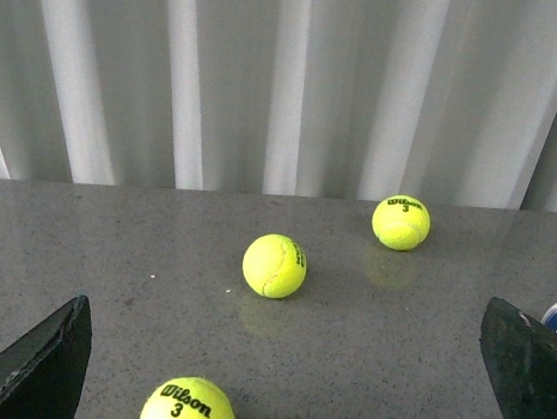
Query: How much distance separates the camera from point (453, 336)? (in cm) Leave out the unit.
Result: 49.3
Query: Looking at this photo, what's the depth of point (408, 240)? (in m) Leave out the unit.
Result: 0.598
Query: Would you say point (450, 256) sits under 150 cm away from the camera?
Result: yes
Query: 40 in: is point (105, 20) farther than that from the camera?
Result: no
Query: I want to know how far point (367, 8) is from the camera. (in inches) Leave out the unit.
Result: 23.4
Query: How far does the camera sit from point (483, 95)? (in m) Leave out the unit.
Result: 0.664
